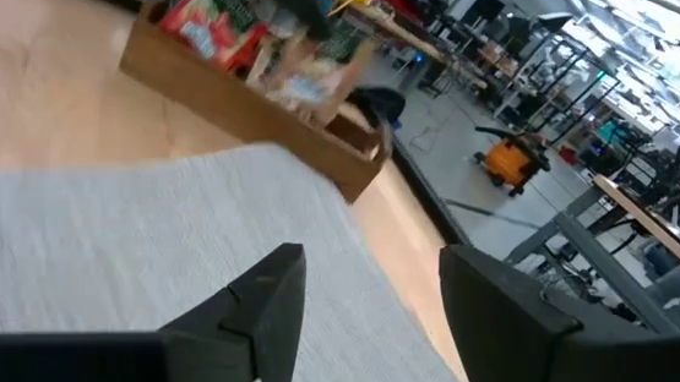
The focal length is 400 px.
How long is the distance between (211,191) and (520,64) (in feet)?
17.111

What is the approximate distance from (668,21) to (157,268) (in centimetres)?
564.6

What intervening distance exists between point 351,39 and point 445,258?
0.879 ft

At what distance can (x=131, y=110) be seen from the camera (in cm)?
30.5

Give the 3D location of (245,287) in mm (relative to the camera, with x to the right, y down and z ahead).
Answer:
(-18, 18, 75)

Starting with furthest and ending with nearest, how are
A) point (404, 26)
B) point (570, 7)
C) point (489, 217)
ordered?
1. point (570, 7)
2. point (489, 217)
3. point (404, 26)

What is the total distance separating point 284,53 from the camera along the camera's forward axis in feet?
1.135

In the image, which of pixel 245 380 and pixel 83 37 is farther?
pixel 83 37

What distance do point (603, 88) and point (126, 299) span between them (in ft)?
17.862

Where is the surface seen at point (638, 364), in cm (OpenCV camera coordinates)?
(3.4, 2.0, 4.6)

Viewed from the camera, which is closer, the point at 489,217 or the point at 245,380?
the point at 245,380

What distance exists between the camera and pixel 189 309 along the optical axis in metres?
0.214

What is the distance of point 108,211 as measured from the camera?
0.746 feet

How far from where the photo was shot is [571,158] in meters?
4.657

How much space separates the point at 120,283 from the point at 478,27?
17.279ft

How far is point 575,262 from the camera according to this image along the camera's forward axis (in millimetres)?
2525

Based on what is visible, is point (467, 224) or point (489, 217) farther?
point (489, 217)

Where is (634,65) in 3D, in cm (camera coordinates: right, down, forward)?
(326.3, -139.5, 437.8)

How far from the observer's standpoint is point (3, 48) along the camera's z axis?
0.892ft

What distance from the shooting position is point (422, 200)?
48.4 cm

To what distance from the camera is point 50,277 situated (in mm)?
184

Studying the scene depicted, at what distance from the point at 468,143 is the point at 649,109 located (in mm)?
2010

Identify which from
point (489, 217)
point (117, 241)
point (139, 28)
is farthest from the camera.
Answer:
point (489, 217)
